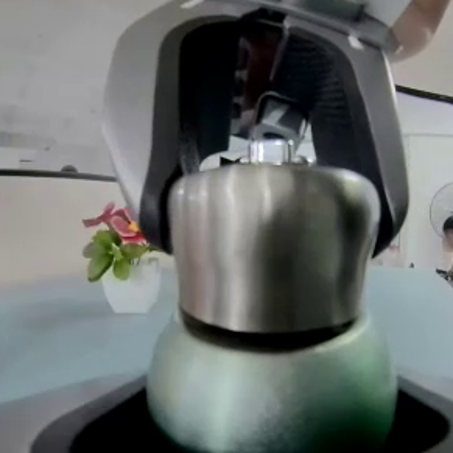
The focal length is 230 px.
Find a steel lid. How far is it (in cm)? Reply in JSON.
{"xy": [273, 249], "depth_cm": 6.0}
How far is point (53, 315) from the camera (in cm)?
26.4
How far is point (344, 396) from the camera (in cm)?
6.3
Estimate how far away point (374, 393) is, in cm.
6.7
